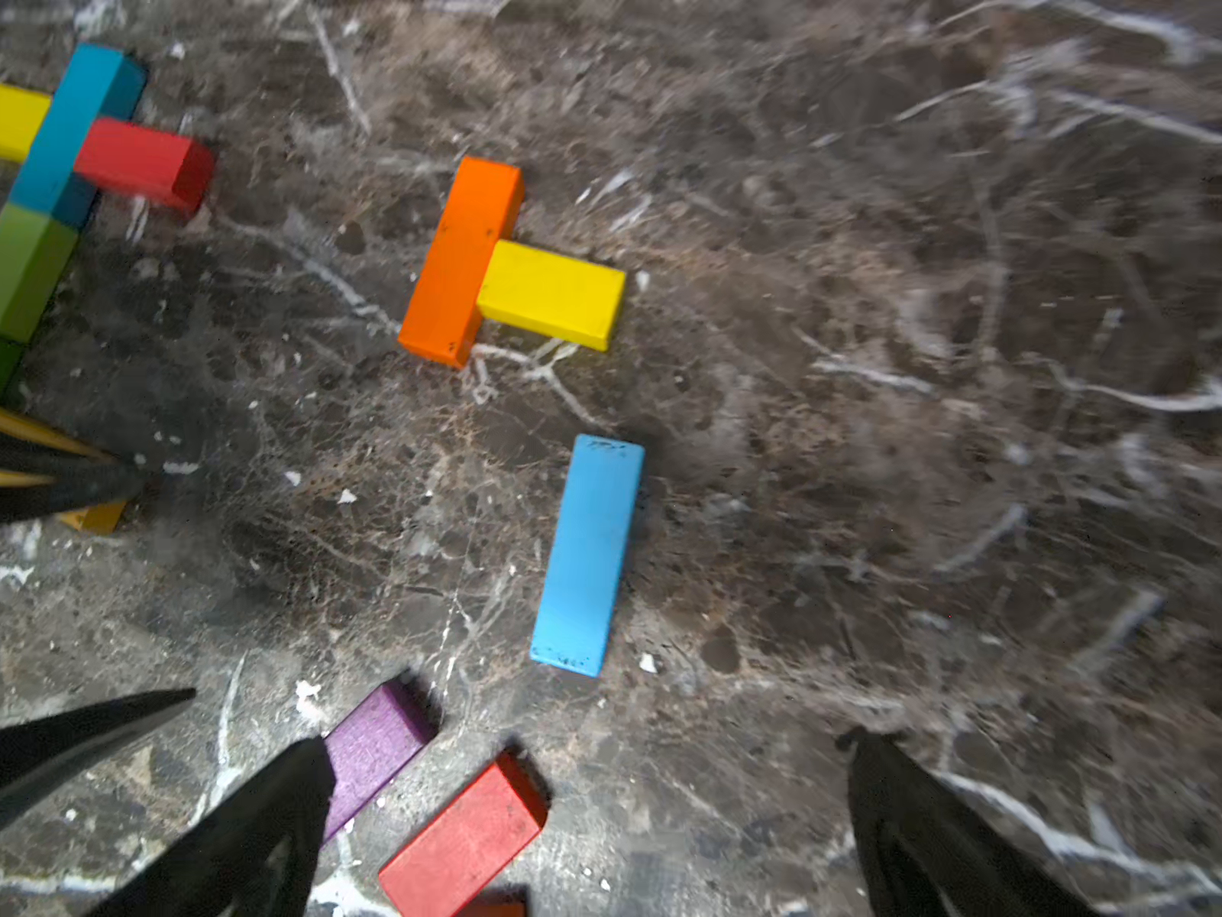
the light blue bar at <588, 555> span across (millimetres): 29
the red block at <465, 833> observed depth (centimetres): 19.4
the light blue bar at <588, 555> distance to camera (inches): 8.1
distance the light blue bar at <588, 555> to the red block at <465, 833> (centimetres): 10.7
